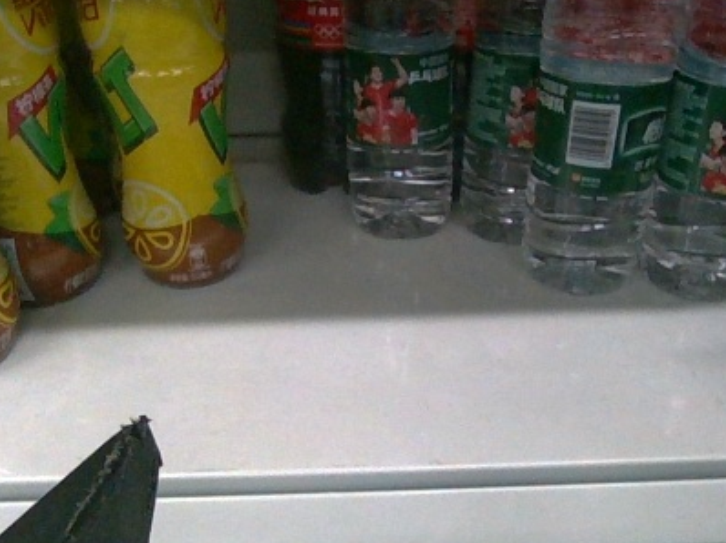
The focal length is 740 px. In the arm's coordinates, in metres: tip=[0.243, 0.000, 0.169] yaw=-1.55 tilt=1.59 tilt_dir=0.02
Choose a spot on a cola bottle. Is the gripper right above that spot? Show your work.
Cola bottle: pixel (309, 17)
Where the gripper would land: below the picture
Offset right in the picture ~ -0.054 m
Offset up in the picture ~ 0.384 m
Picture right, in the arm's axes = (cos(yaw), sin(yaw)) = (cos(-1.55), sin(-1.55)) = (0.021, -1.000)
Picture up, in the arm's axes = (-sin(yaw), cos(yaw)) = (1.000, 0.021)
Move = offset right * picture right + offset up * picture up = -0.054 * (0.021, -1.000) + 0.384 * (1.000, 0.021) = (0.383, 0.062) m
Goal = tip + move = (0.243, 0.000) + (0.383, 0.062) = (0.626, 0.062) m
Distance to move = sqrt(0.383**2 + 0.062**2) = 0.388 m
Lined up (within 0.02 m)? 0.388 >= 0.02, so no
